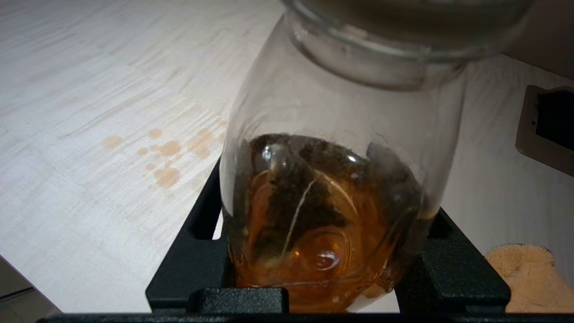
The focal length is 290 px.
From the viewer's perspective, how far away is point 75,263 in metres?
0.210

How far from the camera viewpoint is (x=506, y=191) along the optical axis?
0.898 ft

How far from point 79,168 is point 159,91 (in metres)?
0.110

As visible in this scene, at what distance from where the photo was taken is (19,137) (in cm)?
26.7

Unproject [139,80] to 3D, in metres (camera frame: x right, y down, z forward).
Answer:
(-0.164, -0.092, 0.320)

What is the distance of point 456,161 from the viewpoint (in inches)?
11.42

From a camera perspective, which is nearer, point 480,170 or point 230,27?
point 480,170

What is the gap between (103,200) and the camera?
0.783 feet

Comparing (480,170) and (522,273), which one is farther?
(480,170)

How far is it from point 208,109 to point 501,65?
39.3 centimetres

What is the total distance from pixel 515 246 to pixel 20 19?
0.581 metres

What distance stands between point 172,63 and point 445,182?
0.323 m

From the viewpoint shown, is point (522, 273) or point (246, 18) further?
point (246, 18)

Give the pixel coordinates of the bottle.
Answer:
(327, 201)

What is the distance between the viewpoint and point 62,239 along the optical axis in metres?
0.219

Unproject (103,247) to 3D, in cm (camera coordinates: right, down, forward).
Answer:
(-13.9, 6.4, 21.8)

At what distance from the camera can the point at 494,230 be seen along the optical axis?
0.820 ft

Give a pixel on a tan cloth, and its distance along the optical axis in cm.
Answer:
[520, 274], 18.6 cm

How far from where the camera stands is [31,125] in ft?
0.903
